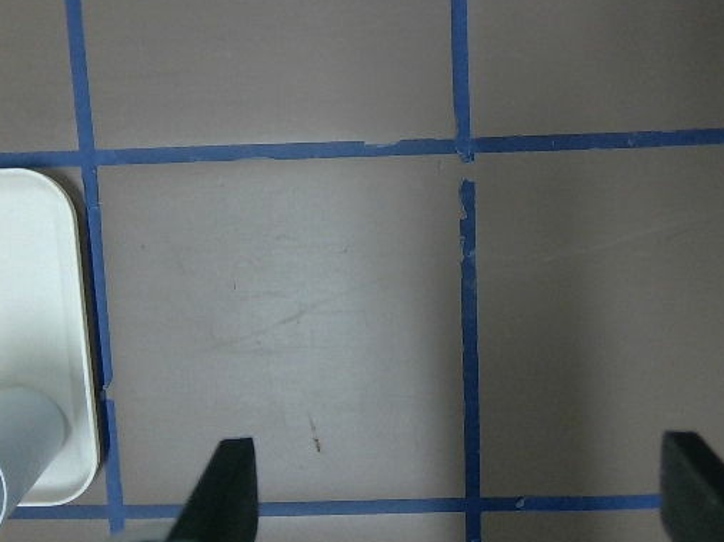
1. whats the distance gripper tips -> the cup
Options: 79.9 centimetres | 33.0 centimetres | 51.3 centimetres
33.0 centimetres
